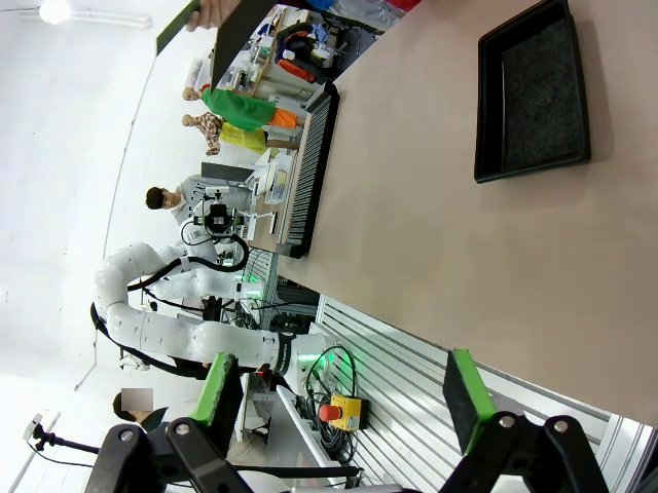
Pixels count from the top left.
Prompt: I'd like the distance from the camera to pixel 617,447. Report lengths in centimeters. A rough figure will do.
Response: 28 cm.

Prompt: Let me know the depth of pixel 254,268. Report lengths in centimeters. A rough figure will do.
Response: 261 cm.

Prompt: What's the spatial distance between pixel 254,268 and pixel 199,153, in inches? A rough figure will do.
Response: 125 in.

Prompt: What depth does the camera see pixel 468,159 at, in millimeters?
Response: 421 mm.

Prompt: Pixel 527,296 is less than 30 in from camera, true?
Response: Yes.

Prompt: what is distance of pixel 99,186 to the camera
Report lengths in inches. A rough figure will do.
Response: 179 in.

